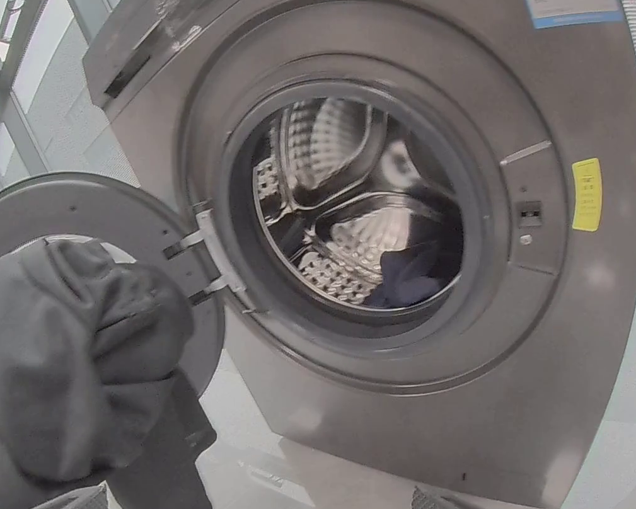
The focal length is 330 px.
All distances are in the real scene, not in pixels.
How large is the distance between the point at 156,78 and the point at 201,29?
9.6cm

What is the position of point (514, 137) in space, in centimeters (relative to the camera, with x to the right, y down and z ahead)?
(15.2, -9.4, 24.0)

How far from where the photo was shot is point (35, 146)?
199.0 centimetres

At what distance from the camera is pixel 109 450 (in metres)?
0.12

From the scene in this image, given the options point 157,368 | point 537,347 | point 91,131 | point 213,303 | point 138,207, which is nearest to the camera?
point 157,368

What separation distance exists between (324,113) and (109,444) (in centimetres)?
61.7

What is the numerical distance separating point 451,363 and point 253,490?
19.26 inches

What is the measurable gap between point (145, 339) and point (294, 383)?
0.40m

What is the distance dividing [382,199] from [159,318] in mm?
511

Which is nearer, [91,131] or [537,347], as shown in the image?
[537,347]

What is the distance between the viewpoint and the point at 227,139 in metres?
0.36

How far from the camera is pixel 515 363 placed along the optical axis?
0.31 meters

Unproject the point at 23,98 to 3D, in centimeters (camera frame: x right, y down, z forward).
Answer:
(-208.9, -132.3, 179.1)

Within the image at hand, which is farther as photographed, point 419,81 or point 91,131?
point 91,131

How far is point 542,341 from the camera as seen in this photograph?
0.939ft

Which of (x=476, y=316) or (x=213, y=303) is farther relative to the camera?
(x=213, y=303)

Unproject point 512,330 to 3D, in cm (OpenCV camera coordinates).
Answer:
(19.7, 6.7, 30.7)

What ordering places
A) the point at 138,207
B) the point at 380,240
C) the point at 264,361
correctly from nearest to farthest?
the point at 138,207
the point at 264,361
the point at 380,240

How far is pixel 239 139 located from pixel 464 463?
1.726 feet

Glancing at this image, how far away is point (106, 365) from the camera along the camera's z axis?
0.15 m

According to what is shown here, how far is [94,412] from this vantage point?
12.1cm

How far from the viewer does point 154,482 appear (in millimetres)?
181

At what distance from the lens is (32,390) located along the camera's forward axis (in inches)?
4.30
